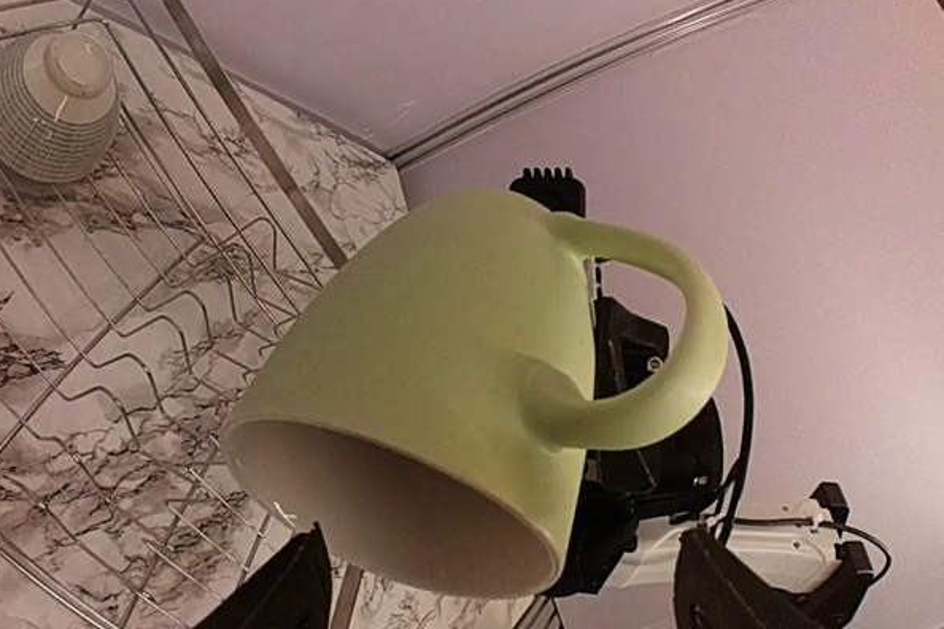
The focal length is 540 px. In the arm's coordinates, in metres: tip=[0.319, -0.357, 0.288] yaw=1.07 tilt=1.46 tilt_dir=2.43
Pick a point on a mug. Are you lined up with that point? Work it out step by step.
Mug: at (420, 416)
Where the gripper would land if it went straight down: (501, 562)
Error right in the image: about -0.030 m
Error up in the image: about 0.015 m
Image right, in the arm's axes = (cos(yaw), sin(yaw)) = (cos(1.07), sin(1.07)) = (0.480, 0.877)
Image up, in the arm's axes = (-sin(yaw), cos(yaw)) = (-0.877, 0.480)
Move = error right * image right + error up * image up = -0.030 * (0.480, 0.877) + 0.015 * (-0.877, 0.480) = (-0.028, -0.019) m
Target = tip + move = (0.319, -0.357) + (-0.028, -0.019) = (0.291, -0.376) m
Length of the move = sqrt((-0.028)^2 + (-0.019)^2) = 0.034 m
Lined up (within 0.02 m)? 0.034 >= 0.02, so no
